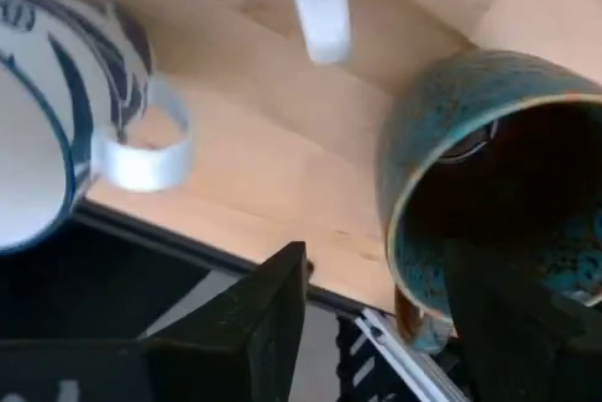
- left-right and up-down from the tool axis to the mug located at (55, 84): left: 9.8 centimetres, up: 4.2 centimetres
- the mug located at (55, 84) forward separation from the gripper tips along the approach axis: 2.9 centimetres
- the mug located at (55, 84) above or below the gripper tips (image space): above
